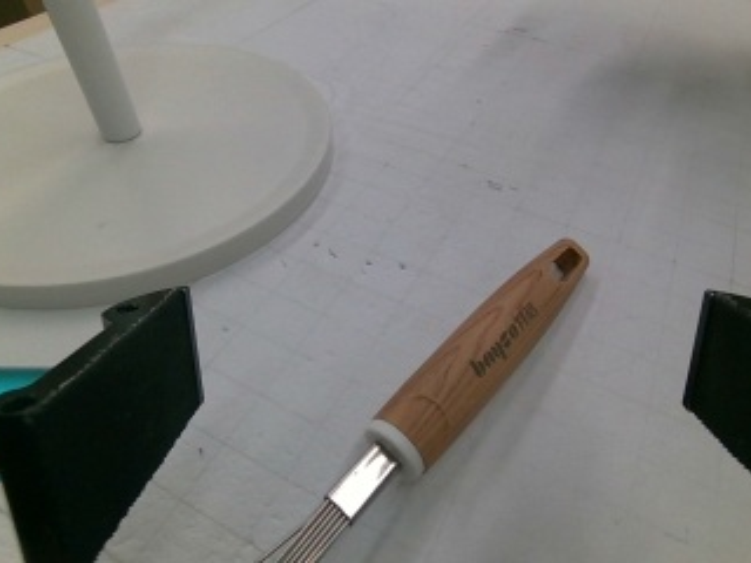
The picture puts the wooden handle at (458, 378) at a depth of 6.1 inches.
The wooden handle at (458, 378) is approximately 0.9 inches in width.
